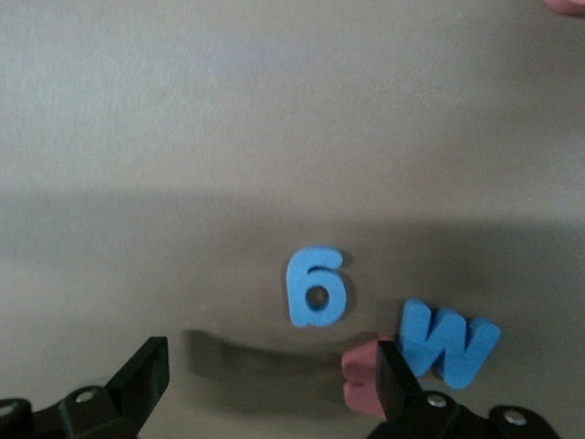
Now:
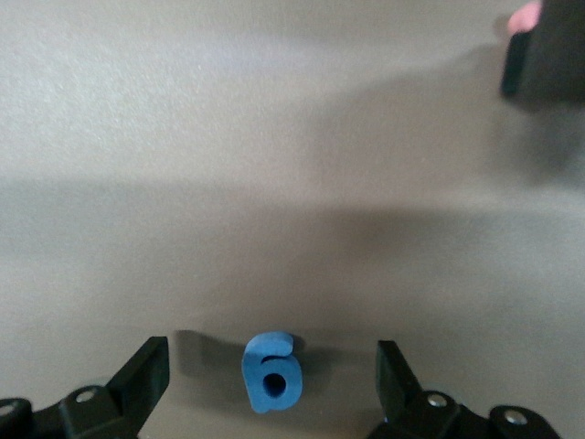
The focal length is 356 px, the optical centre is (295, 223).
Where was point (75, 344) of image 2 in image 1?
[94, 219]
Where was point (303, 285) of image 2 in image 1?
[330, 154]
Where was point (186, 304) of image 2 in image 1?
[207, 175]
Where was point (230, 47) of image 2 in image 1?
out of view
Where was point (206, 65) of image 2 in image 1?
out of view
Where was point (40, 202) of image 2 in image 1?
[60, 66]
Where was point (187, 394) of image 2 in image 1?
[207, 275]
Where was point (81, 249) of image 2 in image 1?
[101, 116]
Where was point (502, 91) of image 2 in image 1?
out of view
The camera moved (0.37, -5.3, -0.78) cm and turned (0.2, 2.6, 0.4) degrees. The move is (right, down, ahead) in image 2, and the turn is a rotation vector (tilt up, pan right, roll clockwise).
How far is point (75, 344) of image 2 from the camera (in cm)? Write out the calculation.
Same point in image 1: (94, 219)
Lens distortion: small
With the camera's turn undone = (94, 219) rotated by (-0.2, -2.6, -0.4) degrees = (72, 222)
Disparity in y = 222 − 344 = -122 px
Pixels from centre = 222 − 223 = -1 px
Depth = (focal length × move down − pixels from centre × move ahead) / disparity = (356 × (-5.3) − (-1) × (-0.78)) / (-122) = (-1886.8 − 0.78) / (-122) = -1887.58 / (-122) = 15.5 cm
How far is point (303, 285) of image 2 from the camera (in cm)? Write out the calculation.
Same point in image 1: (330, 154)
Lens distortion: small
With the camera's turn undone = (330, 154) rotated by (-0.2, -2.6, -0.4) degrees = (313, 155)
Disparity in y = 155 − 285 = -130 px
Pixels from centre = 155 − 223 = -68 px
Depth = (focal length × move down − pixels from centre × move ahead) / disparity = (356 × (-5.3) − (-68) × (-0.78)) / (-130) = (-1886.8 − 53.04) / (-130) = -1939.84 / (-130) = 14.9 cm
